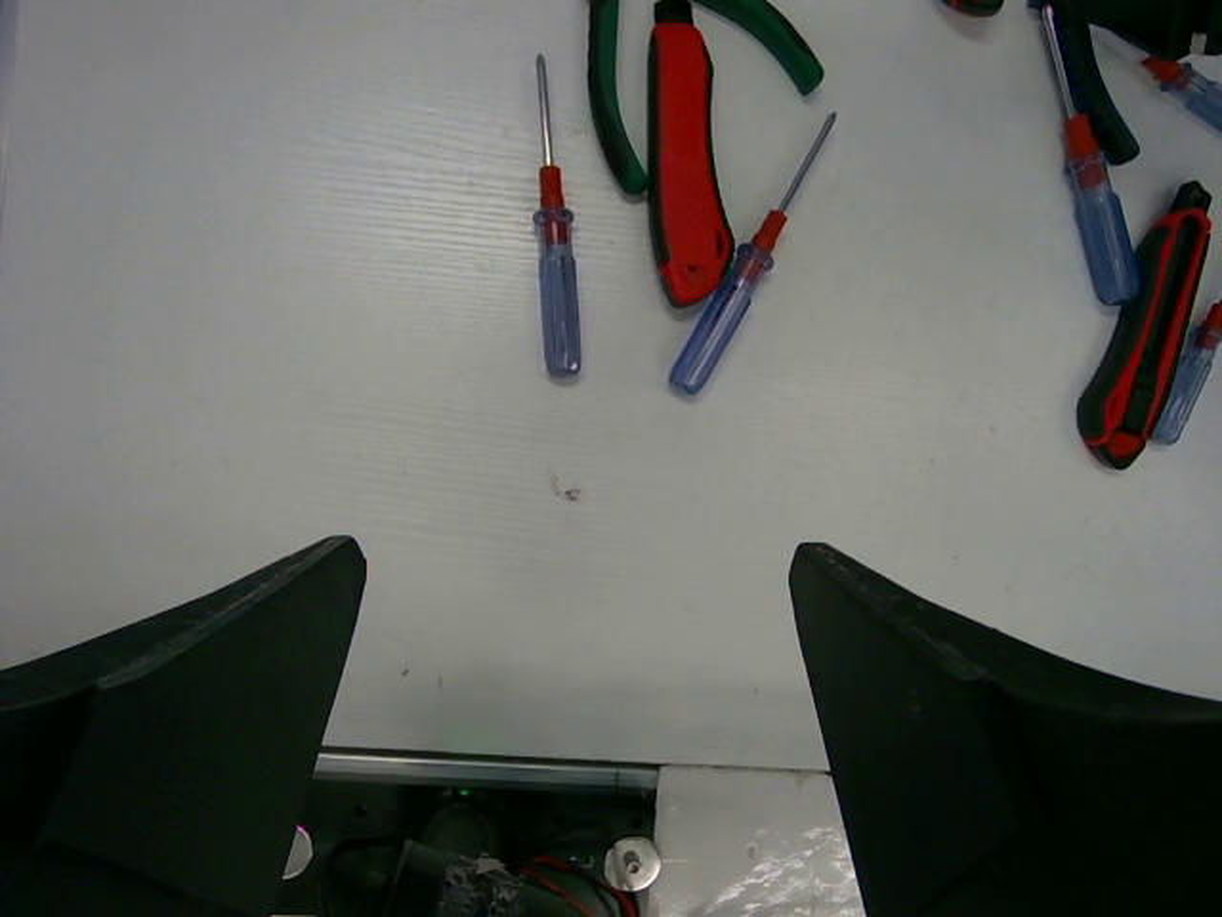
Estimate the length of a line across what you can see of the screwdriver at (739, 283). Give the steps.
Real span ~ 16.7 cm
Edges: (680, 391), (834, 114)
Apparent span = sqrt((834 - 680)**2 + (391 - 114)**2) = 317 px
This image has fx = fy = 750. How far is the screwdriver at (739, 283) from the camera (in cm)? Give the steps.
Depth = focal length * real span / apparent span = 750 * 16.7 / 317 = 39.5 cm
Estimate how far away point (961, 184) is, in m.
0.395
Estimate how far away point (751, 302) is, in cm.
38.5
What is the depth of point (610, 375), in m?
0.379
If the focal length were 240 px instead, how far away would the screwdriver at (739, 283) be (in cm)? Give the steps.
Depth = focal length * real span / apparent span = 240 * 16.7 / 317 = 12.6 cm
